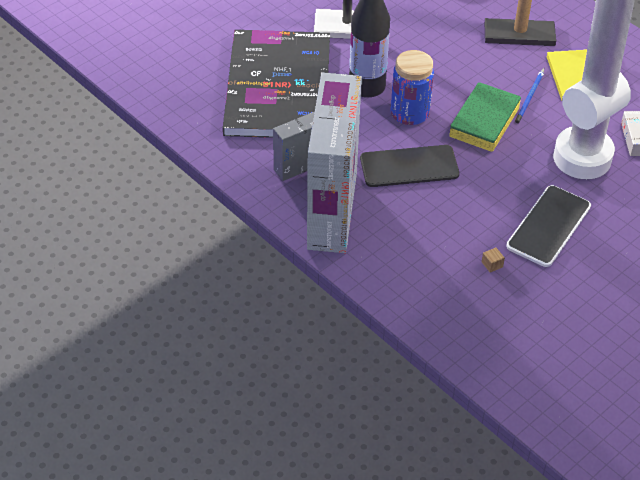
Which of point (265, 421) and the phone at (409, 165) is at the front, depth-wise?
The phone at (409, 165)
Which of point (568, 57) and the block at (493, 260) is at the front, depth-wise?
The block at (493, 260)
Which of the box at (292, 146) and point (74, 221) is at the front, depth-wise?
The box at (292, 146)
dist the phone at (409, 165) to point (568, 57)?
0.37 meters
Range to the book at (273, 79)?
2.11 meters
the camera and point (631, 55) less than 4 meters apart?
Yep
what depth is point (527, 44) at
2.20 meters
